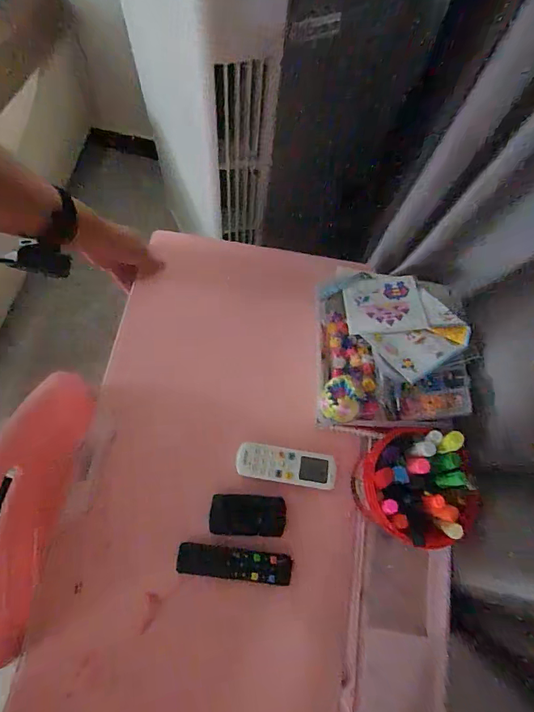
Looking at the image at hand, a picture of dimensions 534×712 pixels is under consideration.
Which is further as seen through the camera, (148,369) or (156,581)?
(148,369)

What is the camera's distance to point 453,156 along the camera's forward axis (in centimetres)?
59.5

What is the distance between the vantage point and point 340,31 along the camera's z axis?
49.2cm

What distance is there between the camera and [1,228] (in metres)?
0.457

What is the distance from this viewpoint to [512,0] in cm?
40.8

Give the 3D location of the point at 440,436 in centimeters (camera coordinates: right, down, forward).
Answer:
(20.5, 9.5, 47.4)

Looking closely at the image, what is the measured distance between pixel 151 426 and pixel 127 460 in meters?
0.057

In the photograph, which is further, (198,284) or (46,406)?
(198,284)

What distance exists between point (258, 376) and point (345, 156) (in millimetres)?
388

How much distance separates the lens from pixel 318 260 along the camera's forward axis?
0.699 m

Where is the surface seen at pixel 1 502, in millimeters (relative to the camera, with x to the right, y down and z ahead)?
(-358, 197, 542)

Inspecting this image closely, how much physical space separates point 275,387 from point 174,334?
0.194m

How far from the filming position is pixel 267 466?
57.0 centimetres

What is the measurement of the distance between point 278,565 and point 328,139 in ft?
2.091

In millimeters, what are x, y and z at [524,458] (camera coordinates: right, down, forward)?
(384, 153, 599)

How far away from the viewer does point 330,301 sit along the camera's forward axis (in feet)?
2.107

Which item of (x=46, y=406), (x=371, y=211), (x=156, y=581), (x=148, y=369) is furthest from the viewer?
(x=371, y=211)

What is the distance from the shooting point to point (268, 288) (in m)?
0.701

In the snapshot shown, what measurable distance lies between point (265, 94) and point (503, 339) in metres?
0.506

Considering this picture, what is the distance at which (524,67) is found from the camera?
18.34 inches

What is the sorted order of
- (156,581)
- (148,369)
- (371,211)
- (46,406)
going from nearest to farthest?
1. (156,581)
2. (46,406)
3. (148,369)
4. (371,211)

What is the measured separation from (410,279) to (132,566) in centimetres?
57.1

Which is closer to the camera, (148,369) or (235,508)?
(235,508)
